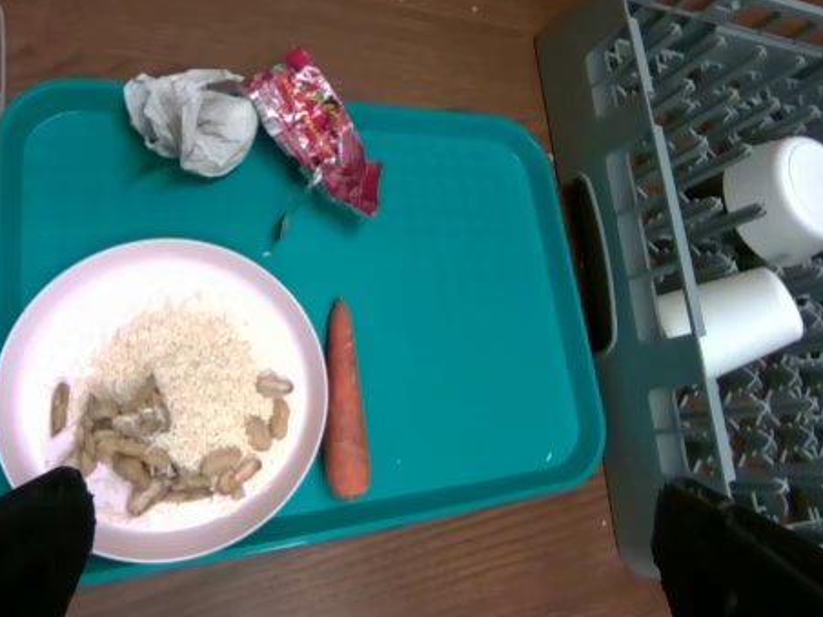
Input: Before approaching the white tissue, how far must I move horizontally and vertically to be lined up, in cm? Answer in a sentence.
Output: Move 11.0 cm left and 0.6 cm up to align with the white tissue.
Input: Which way to the white plate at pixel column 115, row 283 from the tool tip, left or right? Tell me briefly.
Output: Should be left.
Input: Is the gap between the fingertips and the teal tray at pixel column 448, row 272 smaller than 48 cm? (Y/N)
Output: Y
Input: How far must I translate sideways so my jaws align with the orange-brown stick, in cm? Tell me briefly.
Output: I'd say 1.8 cm left.
Input: find the forward offset of the white plate from the fingertips along the gripper's pointing direction
Report lengths in cm. Tell me briefly.
Output: That'd be 25.1 cm.
Input: How much more forward travel do the fingers need to be level with the orange-brown stick, in cm? Tell me briefly.
Output: Roughly 22.1 cm.
Input: What forward distance along the gripper's axis separates the fingertips from the white tissue, in cm? Tell me briefly.
Output: Estimated 29.6 cm.
